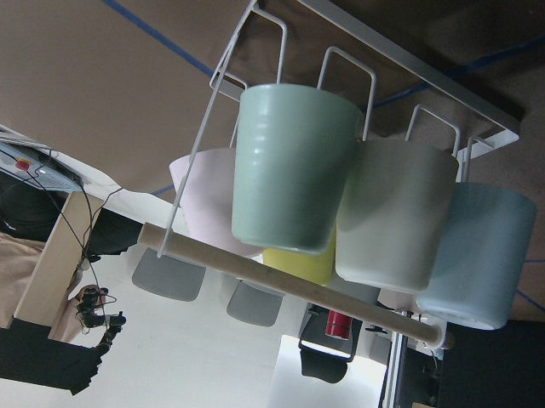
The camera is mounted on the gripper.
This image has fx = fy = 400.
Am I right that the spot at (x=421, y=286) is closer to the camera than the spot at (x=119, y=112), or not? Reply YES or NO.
YES.

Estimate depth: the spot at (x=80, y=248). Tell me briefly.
Close to 122.7 centimetres.

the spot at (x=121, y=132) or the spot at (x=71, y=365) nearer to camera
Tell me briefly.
Looks like the spot at (x=121, y=132).

